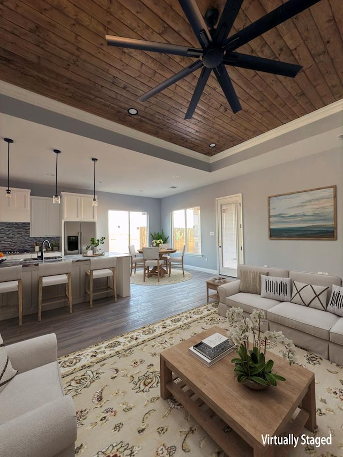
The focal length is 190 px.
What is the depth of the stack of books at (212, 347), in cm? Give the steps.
Endpoints: (196, 357), (228, 338)
True span ≈ 31.5 cm
Apparent span = sqrt((228 - 196)^2 + (357 - 338)^2) = 37 px
Distance from the camera = focal length * true span / apparent span = 190 * 31.5 / 37 = 161.8 cm
